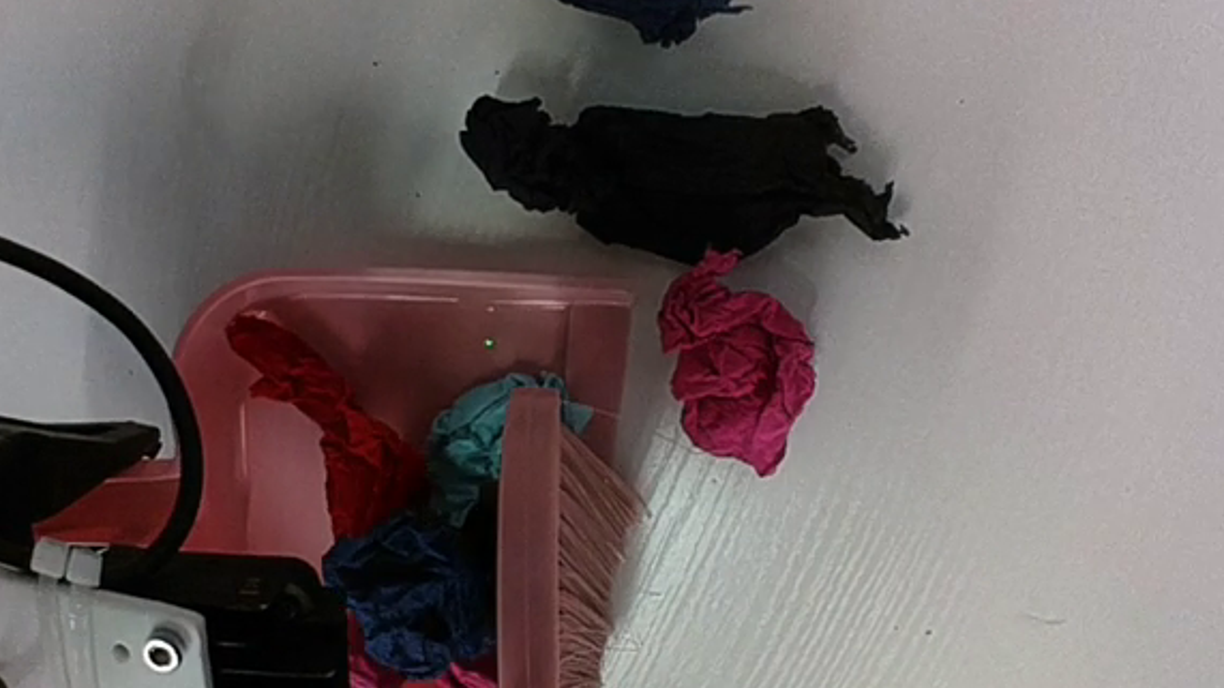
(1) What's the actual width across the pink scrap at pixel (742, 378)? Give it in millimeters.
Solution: 45 millimeters.
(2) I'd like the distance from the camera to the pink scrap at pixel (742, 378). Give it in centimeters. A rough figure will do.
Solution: 17 centimeters.
